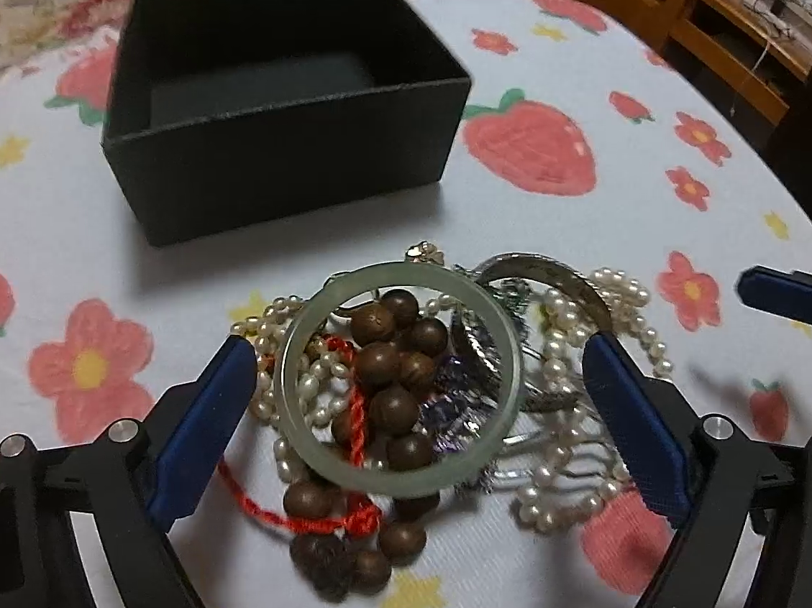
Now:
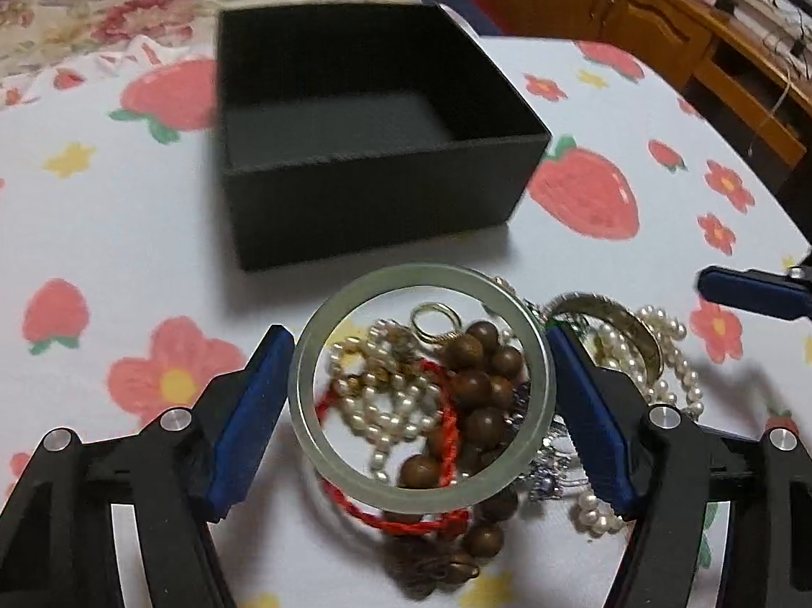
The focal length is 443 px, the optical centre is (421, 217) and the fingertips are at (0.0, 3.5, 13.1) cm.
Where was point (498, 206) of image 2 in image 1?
[423, 161]
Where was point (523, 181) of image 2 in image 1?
[449, 132]
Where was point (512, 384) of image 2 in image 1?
[434, 362]
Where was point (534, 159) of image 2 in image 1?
[457, 105]
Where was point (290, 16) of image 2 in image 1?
out of view
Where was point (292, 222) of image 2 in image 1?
[189, 191]
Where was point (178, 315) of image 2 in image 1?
[91, 297]
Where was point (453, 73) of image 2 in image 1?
[382, 27]
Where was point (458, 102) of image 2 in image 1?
[386, 56]
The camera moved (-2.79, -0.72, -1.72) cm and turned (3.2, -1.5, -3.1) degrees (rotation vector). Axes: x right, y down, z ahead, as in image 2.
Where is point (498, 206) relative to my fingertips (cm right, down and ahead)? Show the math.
Match in image 1: (423, 161)
Lens distortion: small
Corrected for the turn = (423, 161) rotated by (-3.2, 1.5, 3.1) degrees = (437, 186)
Parallax in x = 437 - 498 = -61 px
Pixels from centre = 437 - 421 = 16 px
Depth = (focal length * move right - pixels from centre * move ahead) / parallax = (443 * (-2.79) - 16 * (-1.72)) / (-61) = (-1235.97 - (-27.52)) / (-61) = -1208.45 / (-61) = 19.8 cm
Right of the camera = (x - centre x) * depth / focal length = (498 - 421) * 19.8 / 443 = 3.4 cm
Down from the camera = (y - centre y) * depth / focal length = (206 - 217) * 19.8 / 443 = -0.5 cm
From the fingertips = (right, down, depth) - fingertips = (3.4, -0.5, 19.8) - (0.0, 3.5, 13.1) = (3.4, -4.0, 6.7) cm
Would closing now pinch that exact spot? no
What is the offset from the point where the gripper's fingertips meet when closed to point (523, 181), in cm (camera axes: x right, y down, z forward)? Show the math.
Match in image 1: (449, 132)
Lens distortion: small
Corrected for the turn = (449, 132) rotated by (-3.2, 1.5, 3.1) degrees = (464, 159)
Parallax in x = 464 - 523 = -59 px
Pixels from centre = 464 - 421 = 43 px
Depth = (focal length * move right - pixels from centre * move ahead) / parallax = (443 * (-2.79) - 43 * (-1.72)) / (-59) = (-1235.97 - (-73.96)) / (-59) = -1162.01 / (-59) = 19.7 cm
Right of the camera = (x - centre x) * depth / focal length = (523 - 421) * 19.7 / 443 = 4.5 cm
Down from the camera = (y - centre y) * depth / focal length = (181 - 217) * 19.7 / 443 = -1.6 cm
From the fingertips = (right, down, depth) - fingertips = (4.5, -1.6, 19.7) - (0.0, 3.5, 13.1) = (4.5, -5.1, 6.6) cm
Would closing now pinch that exact spot? no
